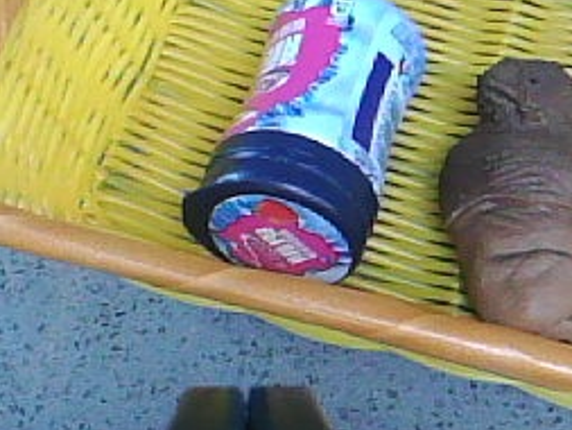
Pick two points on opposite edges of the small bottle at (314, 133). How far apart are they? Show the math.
True size ≈ 4.1 cm
Endpoints: (249, 100), (386, 170)
Apparent size = √((386 − 249)² + (170 − 100)²) = 154 px
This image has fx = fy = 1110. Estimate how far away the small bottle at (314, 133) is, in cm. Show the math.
Depth = focal length × true size ÷ apparent size = 1110 × 4.1 ÷ 154 = 29.6 cm
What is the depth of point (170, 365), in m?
0.31
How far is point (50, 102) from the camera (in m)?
0.31
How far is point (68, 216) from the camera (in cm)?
30.6
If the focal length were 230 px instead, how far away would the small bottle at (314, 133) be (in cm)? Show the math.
Depth = focal length × true size ÷ apparent size = 230 × 4.1 ÷ 154 = 6.1 cm
